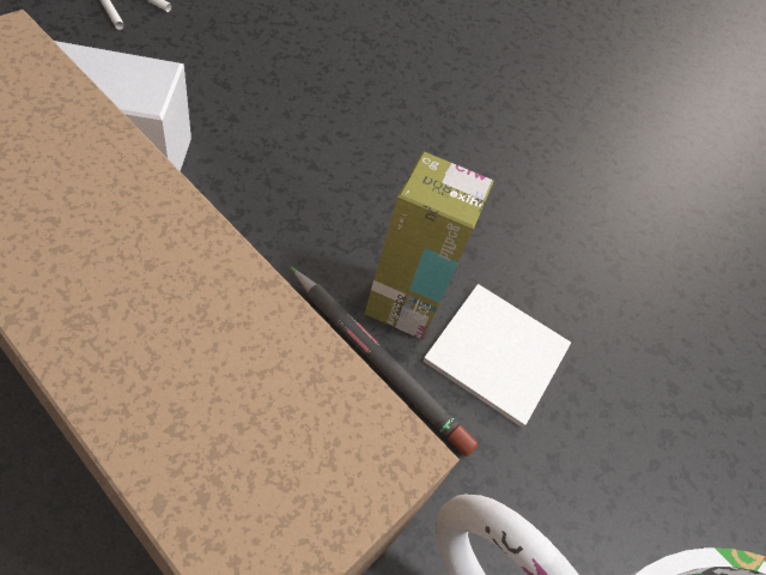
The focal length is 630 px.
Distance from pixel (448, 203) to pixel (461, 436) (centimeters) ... 9.2 cm
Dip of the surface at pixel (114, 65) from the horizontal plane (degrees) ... 0°
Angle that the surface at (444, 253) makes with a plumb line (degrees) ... 0°
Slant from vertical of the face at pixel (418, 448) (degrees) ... 90°
